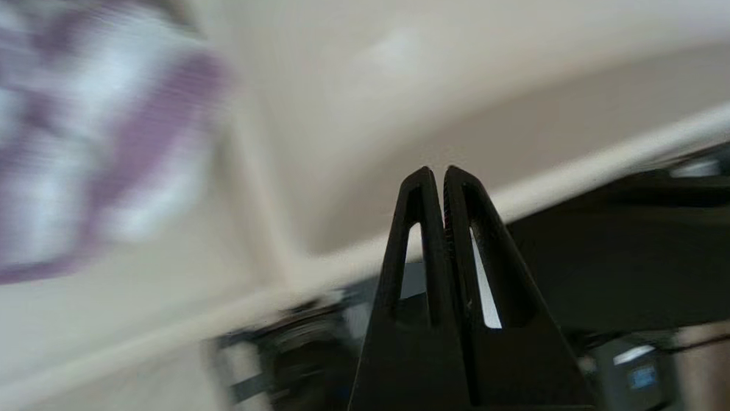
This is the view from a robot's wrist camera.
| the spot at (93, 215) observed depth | 9 in |
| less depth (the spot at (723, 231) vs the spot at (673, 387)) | The spot at (723, 231) |
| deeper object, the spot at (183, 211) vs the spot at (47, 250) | The spot at (183, 211) |
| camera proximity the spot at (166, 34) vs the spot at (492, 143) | The spot at (166, 34) |
